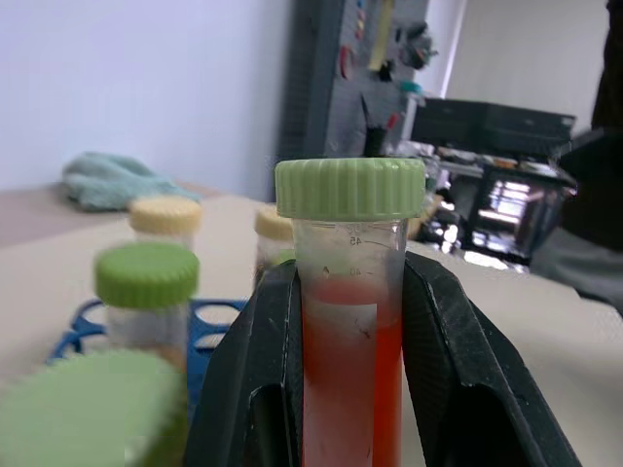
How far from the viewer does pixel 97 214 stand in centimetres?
51.6

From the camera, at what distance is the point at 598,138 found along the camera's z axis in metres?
0.195

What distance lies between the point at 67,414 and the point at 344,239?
0.198 ft

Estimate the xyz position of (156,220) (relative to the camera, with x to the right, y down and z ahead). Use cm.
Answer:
(-7.5, -0.7, 18.5)

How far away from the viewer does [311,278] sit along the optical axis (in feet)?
0.280

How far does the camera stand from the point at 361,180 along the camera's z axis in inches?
2.93

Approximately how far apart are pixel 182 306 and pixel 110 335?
1.14 inches

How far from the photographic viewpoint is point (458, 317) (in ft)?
0.219

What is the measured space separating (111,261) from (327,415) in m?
0.087

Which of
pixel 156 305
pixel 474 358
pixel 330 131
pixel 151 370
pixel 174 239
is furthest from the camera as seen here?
pixel 330 131

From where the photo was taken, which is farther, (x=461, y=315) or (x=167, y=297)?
(x=167, y=297)

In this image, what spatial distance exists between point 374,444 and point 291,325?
0.042m

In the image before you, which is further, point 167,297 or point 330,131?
point 330,131

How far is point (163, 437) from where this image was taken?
6.8 cm

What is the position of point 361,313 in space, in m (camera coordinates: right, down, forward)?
(0.011, 0.017, 0.083)

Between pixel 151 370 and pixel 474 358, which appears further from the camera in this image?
pixel 151 370

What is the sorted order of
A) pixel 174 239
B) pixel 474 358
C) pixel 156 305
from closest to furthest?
pixel 474 358, pixel 156 305, pixel 174 239

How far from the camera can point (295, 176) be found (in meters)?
0.079

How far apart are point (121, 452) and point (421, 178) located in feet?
0.245

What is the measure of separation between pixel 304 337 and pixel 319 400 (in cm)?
1.5

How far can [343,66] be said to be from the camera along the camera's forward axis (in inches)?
39.42

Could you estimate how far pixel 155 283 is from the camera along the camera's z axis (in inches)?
4.83

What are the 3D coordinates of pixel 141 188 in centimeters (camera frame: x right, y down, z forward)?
(-24.7, -6.9, 55.7)
